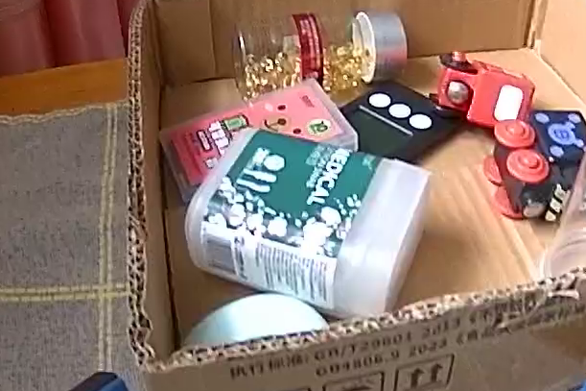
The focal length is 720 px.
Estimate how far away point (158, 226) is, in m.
0.276
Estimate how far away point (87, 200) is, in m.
0.345
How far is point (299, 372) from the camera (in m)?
0.210
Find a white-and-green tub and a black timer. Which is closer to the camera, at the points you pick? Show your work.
White-and-green tub: at (306, 220), depth ≈ 26.2 cm
Black timer: at (402, 119), depth ≈ 36.9 cm
Compare the depths: 26.2 < 36.9
Answer: white-and-green tub
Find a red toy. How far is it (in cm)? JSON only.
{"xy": [483, 90], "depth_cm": 35.2}
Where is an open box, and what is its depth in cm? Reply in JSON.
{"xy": [459, 364], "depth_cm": 23.2}
